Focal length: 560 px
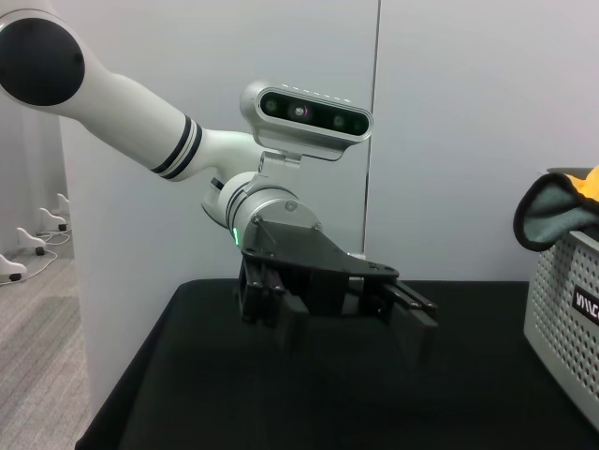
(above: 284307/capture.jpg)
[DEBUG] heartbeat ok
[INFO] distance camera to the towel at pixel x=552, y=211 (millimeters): 525
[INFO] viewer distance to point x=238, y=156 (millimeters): 487
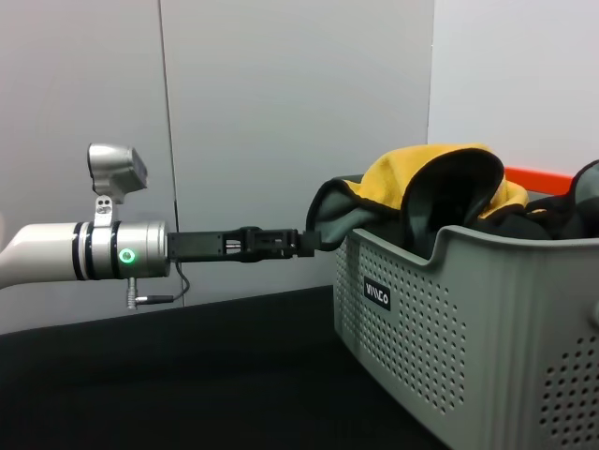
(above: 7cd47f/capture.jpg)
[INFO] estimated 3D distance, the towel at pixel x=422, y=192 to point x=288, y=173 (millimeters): 344
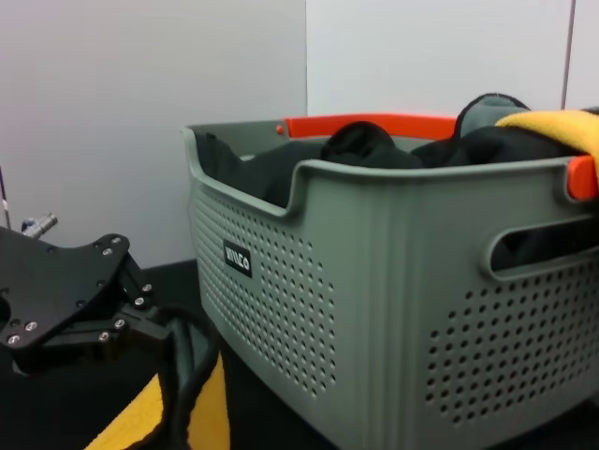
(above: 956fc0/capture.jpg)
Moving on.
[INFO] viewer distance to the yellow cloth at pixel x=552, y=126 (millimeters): 340
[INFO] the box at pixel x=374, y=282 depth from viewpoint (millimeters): 302
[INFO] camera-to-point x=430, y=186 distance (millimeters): 278
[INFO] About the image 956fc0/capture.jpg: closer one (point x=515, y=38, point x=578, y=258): point x=578, y=258
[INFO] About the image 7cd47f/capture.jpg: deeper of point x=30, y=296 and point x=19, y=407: point x=30, y=296
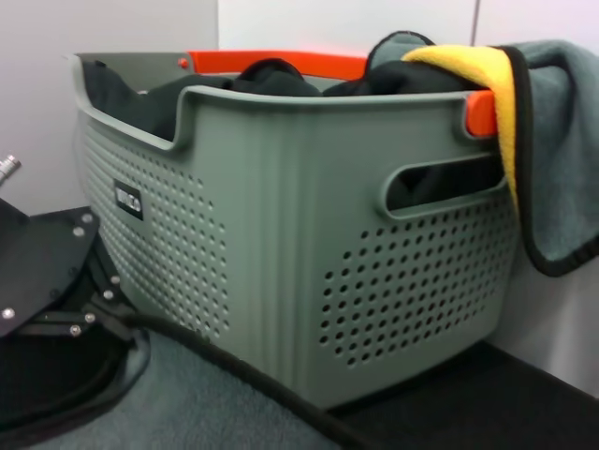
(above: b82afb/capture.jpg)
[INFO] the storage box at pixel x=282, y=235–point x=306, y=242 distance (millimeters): 13
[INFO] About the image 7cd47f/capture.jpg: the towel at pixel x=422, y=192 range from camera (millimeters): 498
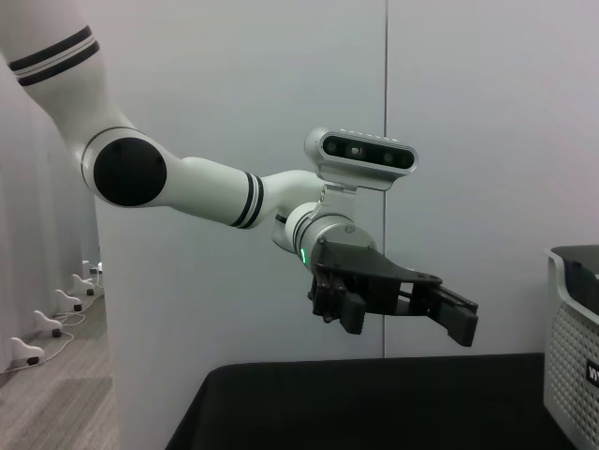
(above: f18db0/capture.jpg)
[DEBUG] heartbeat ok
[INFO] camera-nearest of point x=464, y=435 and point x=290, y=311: point x=464, y=435
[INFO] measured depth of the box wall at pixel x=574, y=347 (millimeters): 571
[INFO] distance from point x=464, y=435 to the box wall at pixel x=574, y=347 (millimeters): 151
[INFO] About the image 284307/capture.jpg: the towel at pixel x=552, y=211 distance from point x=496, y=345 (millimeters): 180
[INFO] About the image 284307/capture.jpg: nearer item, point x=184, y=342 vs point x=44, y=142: point x=184, y=342
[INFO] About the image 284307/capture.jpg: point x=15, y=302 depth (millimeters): 2367
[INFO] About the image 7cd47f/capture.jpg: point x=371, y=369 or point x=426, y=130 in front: point x=371, y=369
